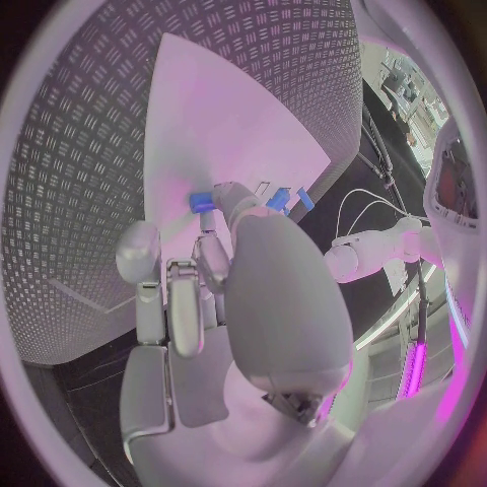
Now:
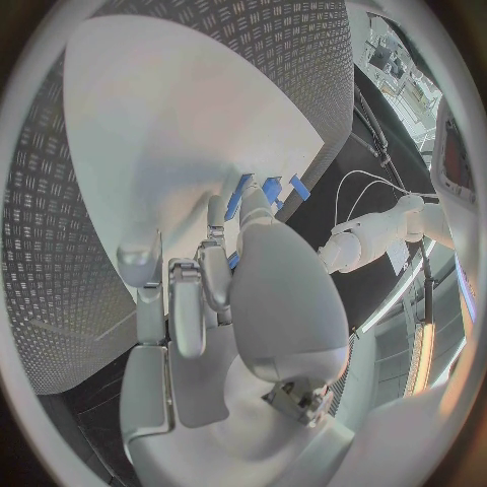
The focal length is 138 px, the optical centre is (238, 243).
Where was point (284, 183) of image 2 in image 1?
[292, 193]
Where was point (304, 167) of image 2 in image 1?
[311, 182]
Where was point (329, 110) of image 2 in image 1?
[336, 133]
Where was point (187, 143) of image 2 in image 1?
[225, 151]
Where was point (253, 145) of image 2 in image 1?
[270, 159]
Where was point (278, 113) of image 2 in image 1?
[292, 135]
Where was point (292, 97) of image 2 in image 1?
[305, 123]
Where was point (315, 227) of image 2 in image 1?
[316, 240]
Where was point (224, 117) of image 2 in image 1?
[254, 136]
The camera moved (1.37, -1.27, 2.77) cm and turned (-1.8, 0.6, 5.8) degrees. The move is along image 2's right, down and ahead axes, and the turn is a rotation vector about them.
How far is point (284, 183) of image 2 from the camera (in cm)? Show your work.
Match in image 1: (292, 193)
Lens distortion: too large to triangulate
Depth by eye ≈ 23.8 cm
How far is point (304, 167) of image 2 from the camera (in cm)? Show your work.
Match in image 1: (311, 182)
Lens distortion: too large to triangulate
Depth by eye ≈ 26.8 cm
